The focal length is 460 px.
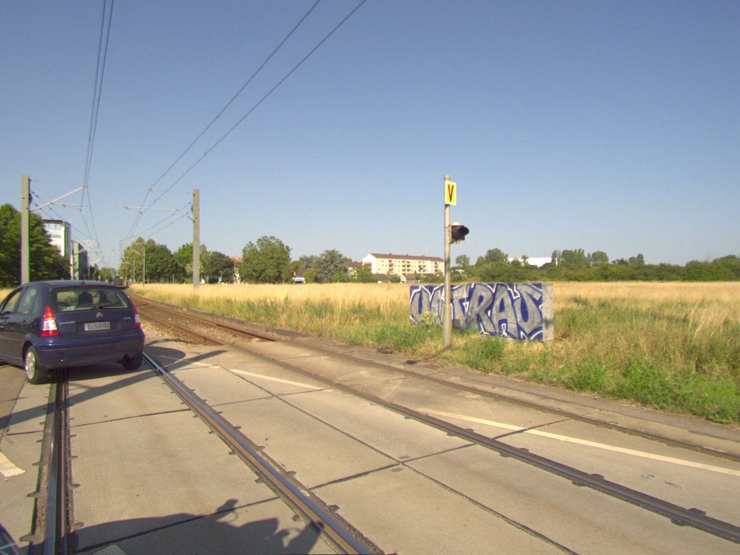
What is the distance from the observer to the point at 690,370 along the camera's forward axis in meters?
6.65

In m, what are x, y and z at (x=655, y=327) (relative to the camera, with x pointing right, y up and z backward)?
(5.03, -0.86, -8.57)

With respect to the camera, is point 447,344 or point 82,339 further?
point 447,344

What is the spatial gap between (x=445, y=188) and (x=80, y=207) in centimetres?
2478

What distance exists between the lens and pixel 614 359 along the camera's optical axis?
7322 millimetres

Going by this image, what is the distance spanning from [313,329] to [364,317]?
1.47m

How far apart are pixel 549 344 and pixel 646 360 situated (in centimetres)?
215

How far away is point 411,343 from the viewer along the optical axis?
9.15 meters

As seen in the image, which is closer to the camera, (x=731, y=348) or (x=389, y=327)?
(x=731, y=348)

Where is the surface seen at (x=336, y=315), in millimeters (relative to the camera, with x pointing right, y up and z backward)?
(-923, -988, -12403)

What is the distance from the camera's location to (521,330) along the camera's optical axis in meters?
9.63

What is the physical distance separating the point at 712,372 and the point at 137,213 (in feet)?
92.6

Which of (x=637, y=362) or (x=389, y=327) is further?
(x=389, y=327)

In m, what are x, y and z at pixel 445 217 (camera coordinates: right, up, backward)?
(1.37, 1.07, -8.54)

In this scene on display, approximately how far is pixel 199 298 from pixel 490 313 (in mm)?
18154

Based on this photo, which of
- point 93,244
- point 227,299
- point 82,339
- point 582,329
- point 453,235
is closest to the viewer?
point 82,339

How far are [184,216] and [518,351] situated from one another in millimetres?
25051

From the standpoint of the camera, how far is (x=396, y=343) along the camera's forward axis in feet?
30.8

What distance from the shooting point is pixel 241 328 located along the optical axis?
1682 cm

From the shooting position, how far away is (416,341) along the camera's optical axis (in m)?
9.19

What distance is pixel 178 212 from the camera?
2824 cm

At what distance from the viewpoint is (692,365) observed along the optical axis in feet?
22.1

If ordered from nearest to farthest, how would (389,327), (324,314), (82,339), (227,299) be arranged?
(82,339) → (389,327) → (324,314) → (227,299)
